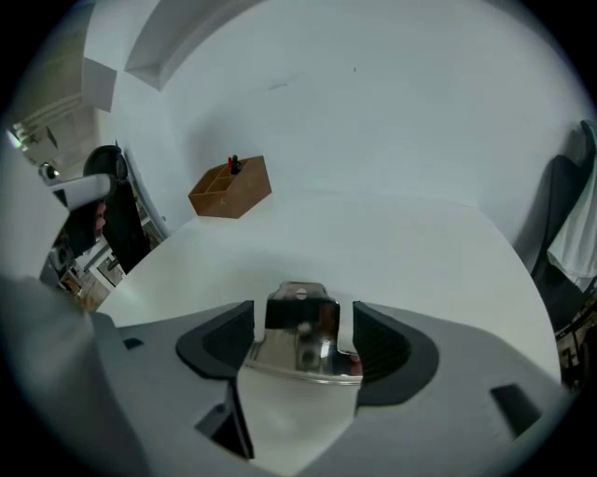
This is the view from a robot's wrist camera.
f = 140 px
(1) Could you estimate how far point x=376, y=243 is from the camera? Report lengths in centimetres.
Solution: The depth of point x=376, y=243 is 20.9 cm.
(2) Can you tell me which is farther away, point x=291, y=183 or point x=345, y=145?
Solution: Comparing how far point x=291, y=183 and point x=345, y=145 are from the camera, the farther is point x=291, y=183.
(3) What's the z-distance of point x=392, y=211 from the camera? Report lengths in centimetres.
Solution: Looking through the camera, point x=392, y=211 is about 25.9 cm away.
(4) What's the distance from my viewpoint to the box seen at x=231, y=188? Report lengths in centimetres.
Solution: In camera coordinates, the box seen at x=231, y=188 has a depth of 29.3 cm.
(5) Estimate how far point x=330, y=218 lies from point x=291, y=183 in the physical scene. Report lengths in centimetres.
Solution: distance from point x=291, y=183 to point x=330, y=218 is roughly 18.6 cm
